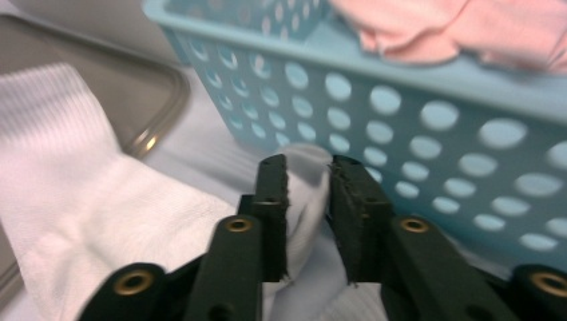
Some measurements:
Operator: Could you tell me how far apart the spot at (x=27, y=210) and the spot at (x=372, y=155) really are?
(A) 18.3 centimetres
(B) 29.5 centimetres
Robot: (A)
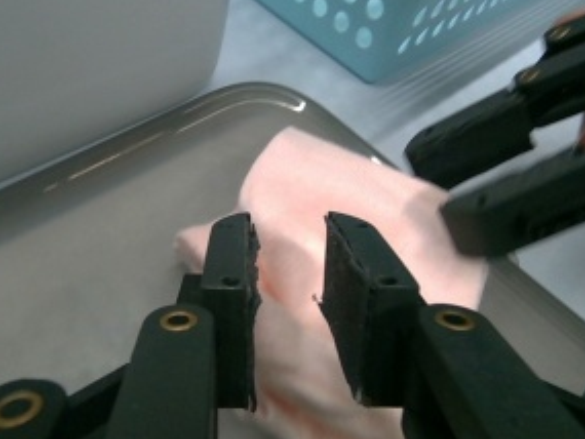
Operator: Could you tell me how far apart the spot at (x=62, y=310) and the spot at (x=304, y=265) really are?
(A) 7.9 centimetres
(B) 4.2 centimetres
Robot: (A)
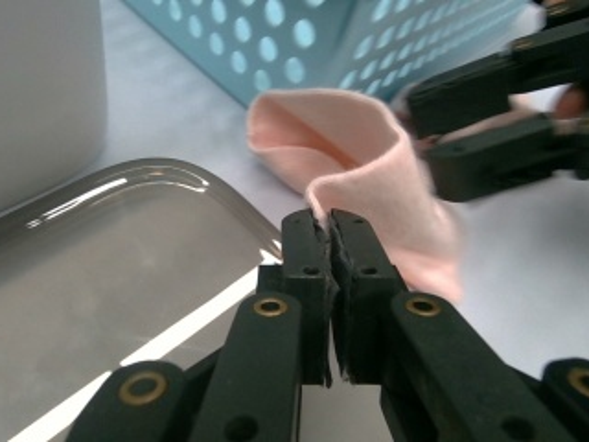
Operator: Could you tell me how far apart the spot at (x=348, y=43) and the spot at (x=321, y=34) really are?
(A) 2.2 centimetres
(B) 1.0 centimetres
(C) 4.9 centimetres
(D) 10.6 centimetres
Robot: (B)
